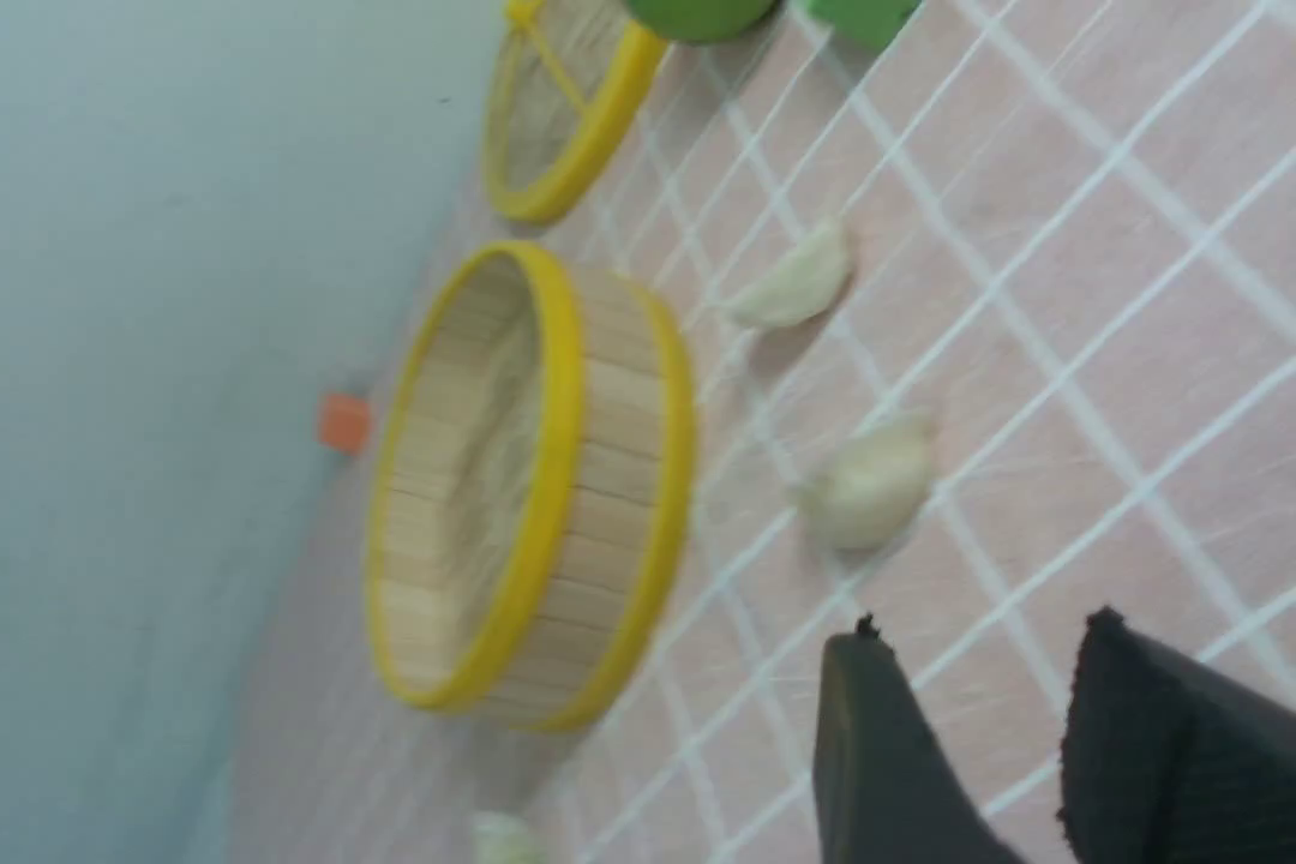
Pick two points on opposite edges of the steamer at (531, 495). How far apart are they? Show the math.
True span ≈ 19.2 cm
Endpoints: (485, 715), (580, 268)
Apparent span = sqrt((580 - 485)^2 + (715 - 268)^2) = 457 px
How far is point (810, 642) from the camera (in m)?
0.350
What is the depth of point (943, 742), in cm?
29.5
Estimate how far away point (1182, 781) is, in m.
0.086
